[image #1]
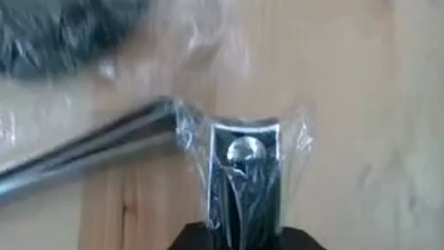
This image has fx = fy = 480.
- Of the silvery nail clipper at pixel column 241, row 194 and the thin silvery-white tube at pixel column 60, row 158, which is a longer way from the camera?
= thin silvery-white tube
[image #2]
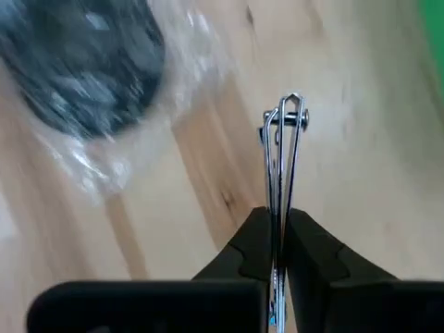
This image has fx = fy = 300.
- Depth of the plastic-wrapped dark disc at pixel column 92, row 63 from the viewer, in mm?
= 149
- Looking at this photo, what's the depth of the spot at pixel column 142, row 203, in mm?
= 149
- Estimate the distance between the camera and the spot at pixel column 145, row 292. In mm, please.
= 35
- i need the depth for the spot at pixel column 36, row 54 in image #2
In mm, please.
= 150
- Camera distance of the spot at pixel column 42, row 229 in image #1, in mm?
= 137
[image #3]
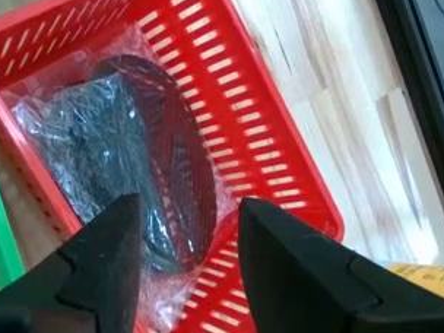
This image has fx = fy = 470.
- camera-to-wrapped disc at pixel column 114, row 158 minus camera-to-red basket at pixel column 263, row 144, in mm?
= -52
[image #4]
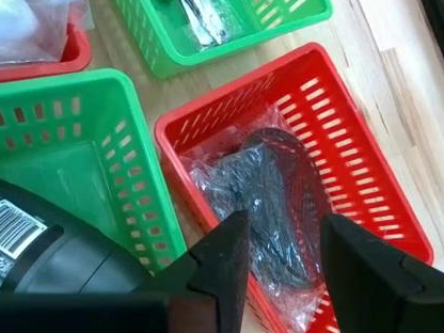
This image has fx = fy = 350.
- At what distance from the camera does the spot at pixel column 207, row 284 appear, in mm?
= 62
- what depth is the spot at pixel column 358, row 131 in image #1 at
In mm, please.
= 140
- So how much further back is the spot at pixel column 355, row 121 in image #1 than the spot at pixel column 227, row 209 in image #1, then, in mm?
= 42
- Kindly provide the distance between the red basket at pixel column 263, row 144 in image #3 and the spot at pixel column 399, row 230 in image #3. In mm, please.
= 187
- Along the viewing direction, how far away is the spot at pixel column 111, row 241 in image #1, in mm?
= 135
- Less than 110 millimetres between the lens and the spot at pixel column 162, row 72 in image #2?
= no
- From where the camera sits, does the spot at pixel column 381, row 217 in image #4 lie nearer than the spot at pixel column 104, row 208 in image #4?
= no
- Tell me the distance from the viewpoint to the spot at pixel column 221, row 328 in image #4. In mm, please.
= 63
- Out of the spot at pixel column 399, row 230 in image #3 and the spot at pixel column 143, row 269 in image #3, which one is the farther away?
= spot at pixel column 399, row 230 in image #3
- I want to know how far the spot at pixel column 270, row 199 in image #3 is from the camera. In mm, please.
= 243
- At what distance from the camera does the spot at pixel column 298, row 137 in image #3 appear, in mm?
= 220
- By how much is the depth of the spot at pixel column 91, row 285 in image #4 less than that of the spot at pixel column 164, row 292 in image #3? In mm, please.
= 50
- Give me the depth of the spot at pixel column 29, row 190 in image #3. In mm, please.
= 178
